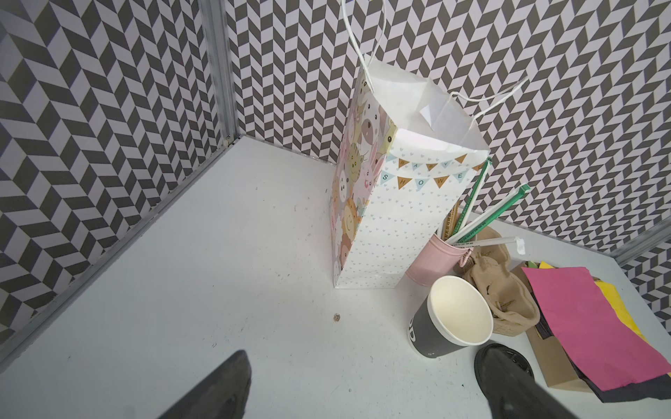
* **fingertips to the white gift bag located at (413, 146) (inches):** 7
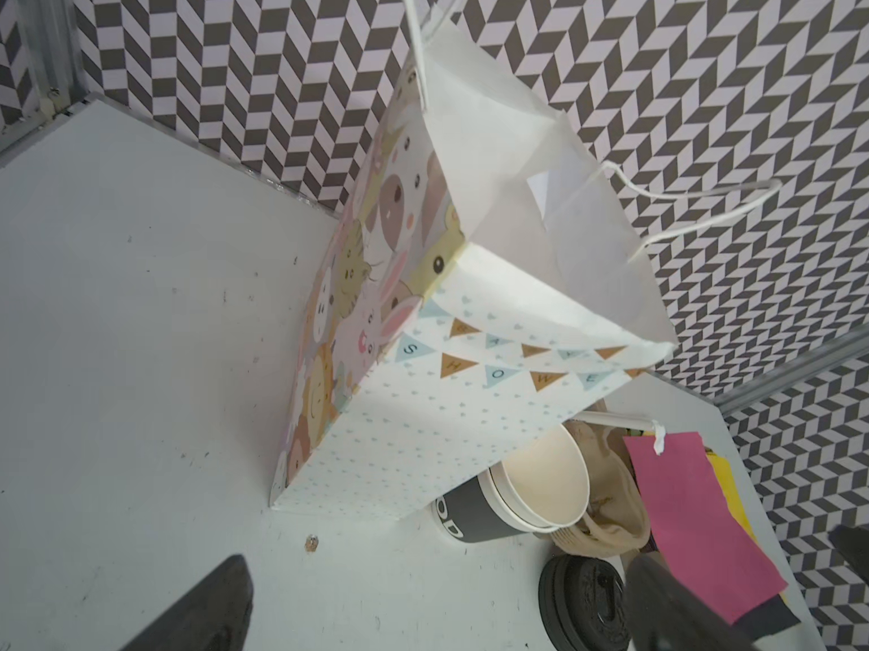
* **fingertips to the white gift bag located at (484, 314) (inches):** 3
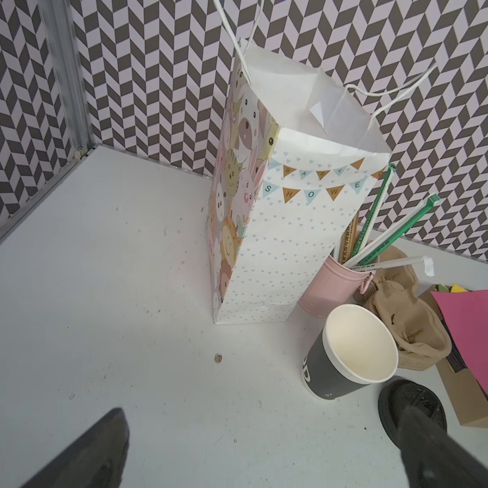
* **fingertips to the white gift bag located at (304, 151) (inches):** 7
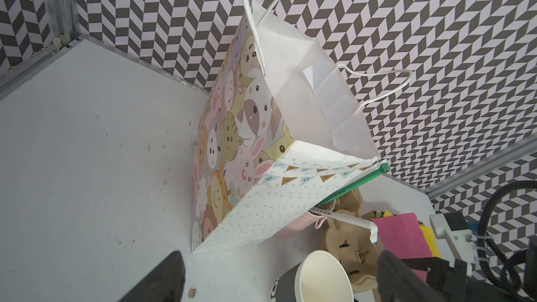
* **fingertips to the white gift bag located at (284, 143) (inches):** 3
